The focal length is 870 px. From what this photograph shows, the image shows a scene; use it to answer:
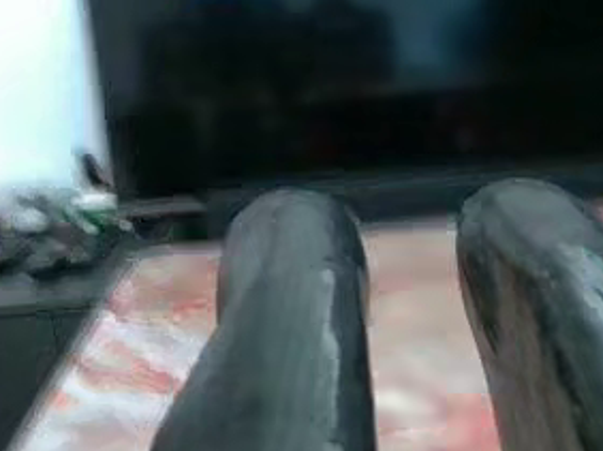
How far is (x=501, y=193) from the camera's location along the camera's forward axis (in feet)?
0.321

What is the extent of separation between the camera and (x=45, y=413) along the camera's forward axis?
58.3cm

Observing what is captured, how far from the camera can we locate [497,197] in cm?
9.6

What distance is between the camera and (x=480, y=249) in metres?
0.091

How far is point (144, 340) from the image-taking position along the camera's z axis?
2.278 ft

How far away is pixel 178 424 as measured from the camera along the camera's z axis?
0.070 metres

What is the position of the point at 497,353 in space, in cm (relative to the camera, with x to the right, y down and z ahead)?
(2.0, 1.3, 8.8)

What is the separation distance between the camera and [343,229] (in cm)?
9.6

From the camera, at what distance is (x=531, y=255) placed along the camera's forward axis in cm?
8.0

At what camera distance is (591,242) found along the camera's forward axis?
79 millimetres
